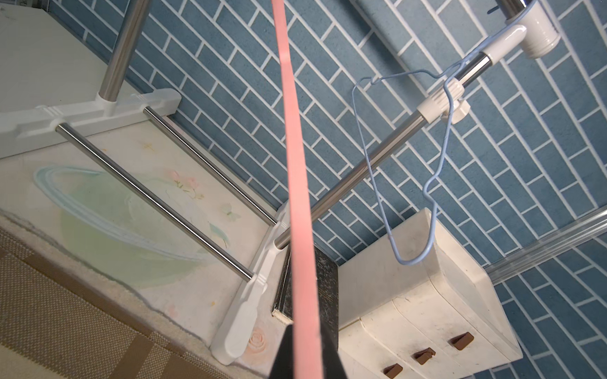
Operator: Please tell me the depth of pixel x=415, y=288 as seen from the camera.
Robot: ~42.3 centimetres.
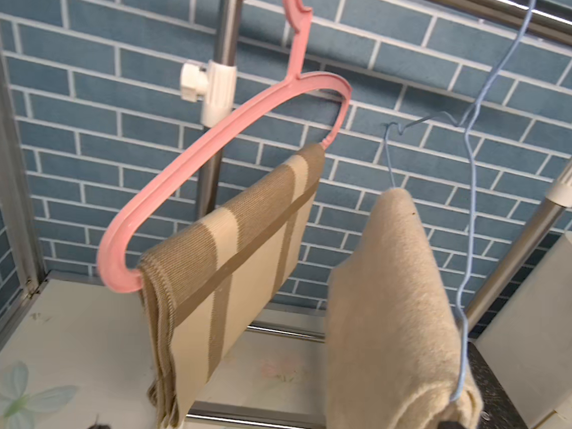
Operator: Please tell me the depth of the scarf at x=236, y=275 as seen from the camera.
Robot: ~33.9 centimetres.
